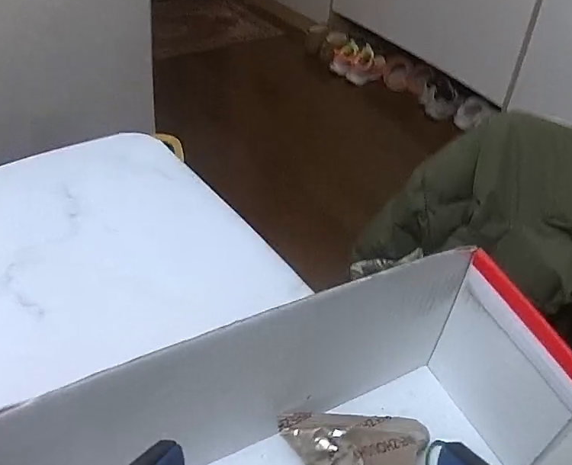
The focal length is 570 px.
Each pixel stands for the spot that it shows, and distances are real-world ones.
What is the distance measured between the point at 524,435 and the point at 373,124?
1.893 meters

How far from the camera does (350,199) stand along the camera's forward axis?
1742mm

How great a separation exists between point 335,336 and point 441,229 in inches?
17.84

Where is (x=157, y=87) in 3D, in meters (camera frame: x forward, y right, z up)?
(2.176, -0.507, 0.584)

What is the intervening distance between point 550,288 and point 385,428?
0.391 metres

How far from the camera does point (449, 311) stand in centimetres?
32.8

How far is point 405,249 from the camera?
2.515 feet

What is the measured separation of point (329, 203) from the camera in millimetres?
1715

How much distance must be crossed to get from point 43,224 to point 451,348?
0.330 meters

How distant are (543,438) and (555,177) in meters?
0.402

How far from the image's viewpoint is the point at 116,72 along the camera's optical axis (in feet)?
4.121

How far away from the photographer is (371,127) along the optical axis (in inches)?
81.73

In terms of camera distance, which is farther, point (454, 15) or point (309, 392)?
point (454, 15)

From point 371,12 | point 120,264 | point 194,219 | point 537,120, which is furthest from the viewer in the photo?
point 371,12

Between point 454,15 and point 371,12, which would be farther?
point 371,12

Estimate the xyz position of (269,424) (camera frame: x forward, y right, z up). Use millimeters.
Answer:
(306, -10, -107)

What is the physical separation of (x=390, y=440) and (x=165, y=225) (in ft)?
0.843

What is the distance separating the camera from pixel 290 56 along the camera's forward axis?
248.7 centimetres

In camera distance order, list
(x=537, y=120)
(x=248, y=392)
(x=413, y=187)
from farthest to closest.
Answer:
(x=413, y=187)
(x=537, y=120)
(x=248, y=392)

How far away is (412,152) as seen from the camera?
1.976 m

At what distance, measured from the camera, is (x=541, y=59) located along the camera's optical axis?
170.3 centimetres

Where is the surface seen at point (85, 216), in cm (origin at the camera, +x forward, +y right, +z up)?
(45.2, -16.6, 1.7)
